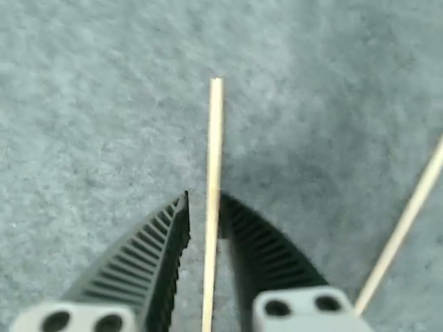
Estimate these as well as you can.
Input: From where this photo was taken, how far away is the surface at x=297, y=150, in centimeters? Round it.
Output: 16 centimetres
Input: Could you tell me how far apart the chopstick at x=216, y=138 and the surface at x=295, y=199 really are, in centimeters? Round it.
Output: 6 centimetres
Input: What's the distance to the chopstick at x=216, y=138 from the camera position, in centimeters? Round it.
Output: 15 centimetres
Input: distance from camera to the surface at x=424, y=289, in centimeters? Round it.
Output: 20 centimetres
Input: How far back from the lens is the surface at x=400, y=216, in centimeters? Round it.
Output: 18 centimetres
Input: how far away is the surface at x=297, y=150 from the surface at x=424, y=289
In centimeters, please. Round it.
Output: 13 centimetres
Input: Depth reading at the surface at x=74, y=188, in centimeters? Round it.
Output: 16 centimetres
